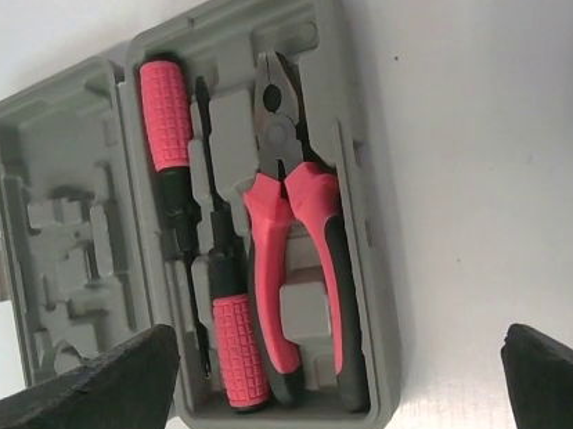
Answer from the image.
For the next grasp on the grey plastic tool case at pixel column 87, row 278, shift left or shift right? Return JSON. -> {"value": "left"}
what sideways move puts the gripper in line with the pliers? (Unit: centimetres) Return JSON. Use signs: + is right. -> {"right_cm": -2.0}
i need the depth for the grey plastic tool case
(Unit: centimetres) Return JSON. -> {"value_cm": 31.3}
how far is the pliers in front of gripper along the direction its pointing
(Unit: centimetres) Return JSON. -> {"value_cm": 9.4}
